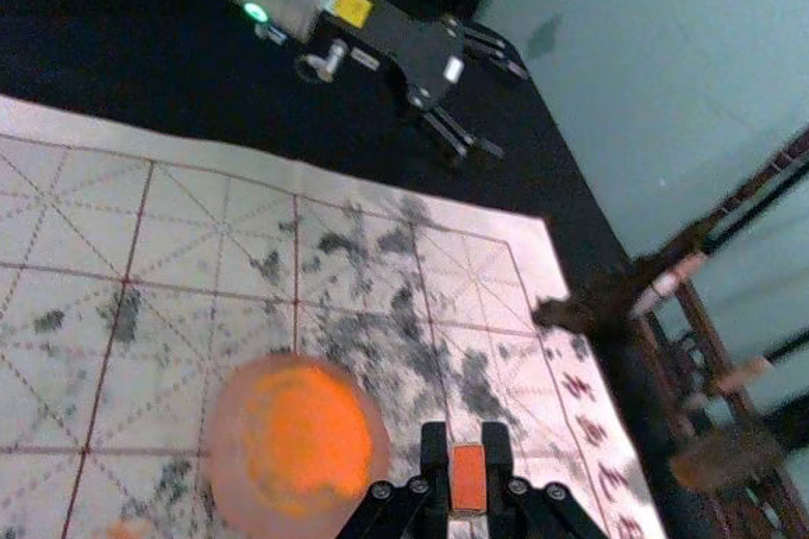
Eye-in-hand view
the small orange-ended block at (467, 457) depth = 15.3 centimeters.
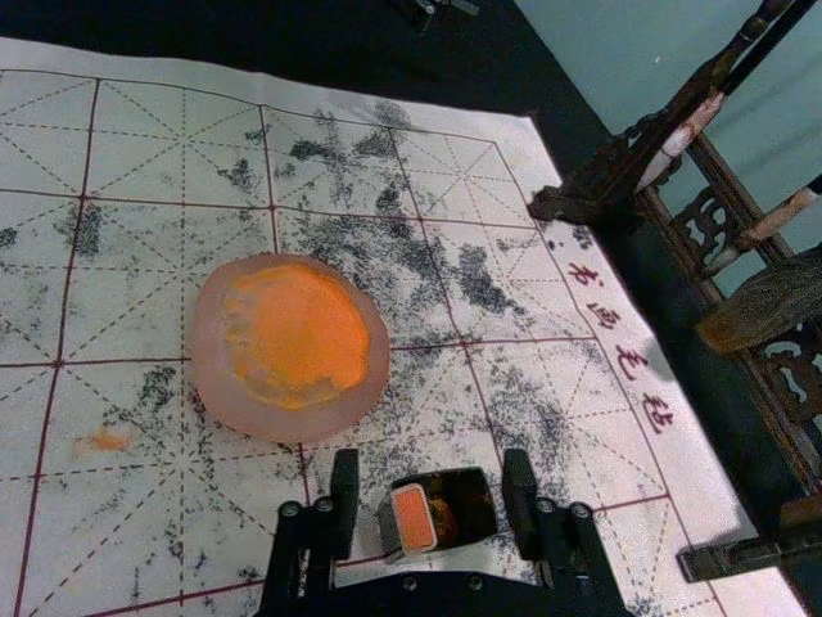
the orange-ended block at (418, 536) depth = 15.7 centimeters.
